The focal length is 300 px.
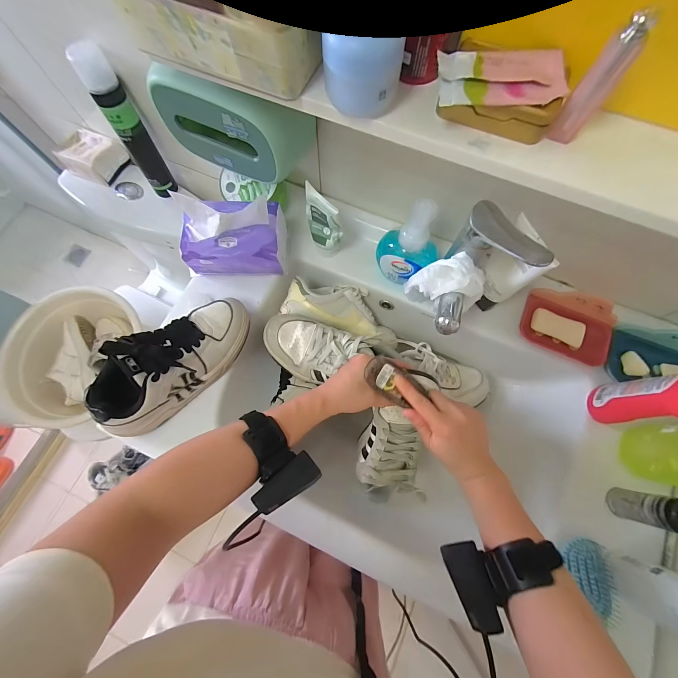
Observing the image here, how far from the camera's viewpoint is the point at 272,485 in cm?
31.0

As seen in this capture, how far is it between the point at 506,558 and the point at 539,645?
5.9 centimetres

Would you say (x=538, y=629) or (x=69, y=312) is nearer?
(x=538, y=629)

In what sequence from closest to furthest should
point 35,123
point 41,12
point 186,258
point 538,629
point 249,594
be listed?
1. point 538,629
2. point 249,594
3. point 186,258
4. point 41,12
5. point 35,123

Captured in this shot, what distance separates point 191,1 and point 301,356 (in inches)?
14.84

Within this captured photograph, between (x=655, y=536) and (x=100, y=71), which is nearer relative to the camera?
(x=655, y=536)

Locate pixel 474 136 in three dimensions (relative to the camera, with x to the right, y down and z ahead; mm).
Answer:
(116, -174, 259)

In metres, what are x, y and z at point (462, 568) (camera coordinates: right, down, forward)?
(0.122, 0.226, 0.298)

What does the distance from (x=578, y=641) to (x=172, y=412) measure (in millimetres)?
506

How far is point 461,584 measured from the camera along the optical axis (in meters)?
0.296

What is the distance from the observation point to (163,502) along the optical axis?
0.252 metres

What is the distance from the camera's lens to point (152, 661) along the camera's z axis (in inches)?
7.75

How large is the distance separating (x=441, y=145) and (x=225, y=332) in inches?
13.86

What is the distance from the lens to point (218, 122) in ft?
1.187

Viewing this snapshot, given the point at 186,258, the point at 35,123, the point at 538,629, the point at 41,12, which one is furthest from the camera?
the point at 35,123

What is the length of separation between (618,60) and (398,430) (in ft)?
1.282

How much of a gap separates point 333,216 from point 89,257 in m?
1.556

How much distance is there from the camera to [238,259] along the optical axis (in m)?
0.469

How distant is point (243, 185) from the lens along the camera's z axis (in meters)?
0.507

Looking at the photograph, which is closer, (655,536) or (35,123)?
(655,536)

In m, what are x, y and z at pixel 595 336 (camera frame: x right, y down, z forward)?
(0.396, -0.003, 0.465)

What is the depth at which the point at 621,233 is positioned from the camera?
1.413 feet

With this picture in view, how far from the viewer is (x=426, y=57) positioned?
256mm
